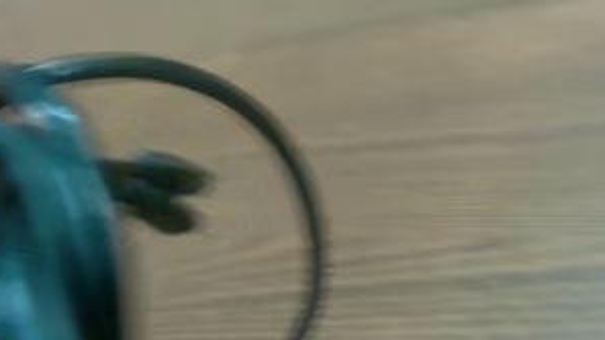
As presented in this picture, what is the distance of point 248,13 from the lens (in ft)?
2.295

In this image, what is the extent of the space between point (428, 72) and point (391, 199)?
0.451 ft

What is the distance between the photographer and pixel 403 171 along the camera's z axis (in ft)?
1.556

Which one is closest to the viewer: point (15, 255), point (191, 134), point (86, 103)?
point (15, 255)

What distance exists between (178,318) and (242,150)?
172 mm

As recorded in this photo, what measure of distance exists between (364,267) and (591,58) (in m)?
0.221

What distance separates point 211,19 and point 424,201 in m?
0.381

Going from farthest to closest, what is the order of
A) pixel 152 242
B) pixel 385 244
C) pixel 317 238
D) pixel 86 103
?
1. pixel 86 103
2. pixel 152 242
3. pixel 317 238
4. pixel 385 244

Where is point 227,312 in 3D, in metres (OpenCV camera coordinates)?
(-0.051, 0.099, 0.461)

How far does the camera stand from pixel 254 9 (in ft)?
2.275

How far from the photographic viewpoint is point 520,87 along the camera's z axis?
47.8 cm

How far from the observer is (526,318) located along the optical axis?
0.346 m

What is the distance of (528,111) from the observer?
0.456 meters

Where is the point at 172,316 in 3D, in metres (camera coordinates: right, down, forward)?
(-0.093, 0.107, 0.486)

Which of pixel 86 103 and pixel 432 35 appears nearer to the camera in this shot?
pixel 432 35

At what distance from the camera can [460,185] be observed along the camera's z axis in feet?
1.435

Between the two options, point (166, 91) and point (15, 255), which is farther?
point (166, 91)

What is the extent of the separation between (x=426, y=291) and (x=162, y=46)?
1.680 feet

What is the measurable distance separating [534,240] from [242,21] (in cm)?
43.4

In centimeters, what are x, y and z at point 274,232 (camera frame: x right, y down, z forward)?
(-1.9, 4.7, 49.5)

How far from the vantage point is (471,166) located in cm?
44.5

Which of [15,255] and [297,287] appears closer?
[15,255]

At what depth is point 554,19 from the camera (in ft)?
1.680
